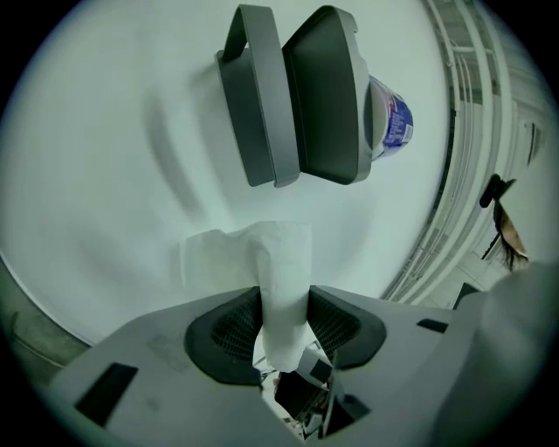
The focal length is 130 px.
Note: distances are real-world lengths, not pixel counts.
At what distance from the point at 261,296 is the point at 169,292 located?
20.6cm

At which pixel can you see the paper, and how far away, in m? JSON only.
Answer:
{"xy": [281, 271], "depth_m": 0.091}

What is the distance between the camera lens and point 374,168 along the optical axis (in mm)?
238

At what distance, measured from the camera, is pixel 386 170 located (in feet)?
0.85

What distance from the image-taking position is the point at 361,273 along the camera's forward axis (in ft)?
1.66

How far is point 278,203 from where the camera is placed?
0.19 metres

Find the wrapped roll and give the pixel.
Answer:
[391, 123]

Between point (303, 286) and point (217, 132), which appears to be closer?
point (303, 286)

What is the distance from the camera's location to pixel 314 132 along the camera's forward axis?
0.13 metres

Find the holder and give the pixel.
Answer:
(297,96)

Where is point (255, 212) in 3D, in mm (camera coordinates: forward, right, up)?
(179, -36, 14)

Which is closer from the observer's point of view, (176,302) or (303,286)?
(303,286)

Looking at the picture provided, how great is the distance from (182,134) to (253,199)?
0.11 m

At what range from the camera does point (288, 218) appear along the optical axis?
8.13 inches

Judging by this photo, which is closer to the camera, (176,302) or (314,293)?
(314,293)

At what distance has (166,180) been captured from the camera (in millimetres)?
114

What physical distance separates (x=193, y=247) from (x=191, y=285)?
71 mm

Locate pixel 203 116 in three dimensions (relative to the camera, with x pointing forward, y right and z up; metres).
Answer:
(0.105, -0.082, 0.112)

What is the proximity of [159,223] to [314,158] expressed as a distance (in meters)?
0.20

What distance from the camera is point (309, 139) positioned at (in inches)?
5.44
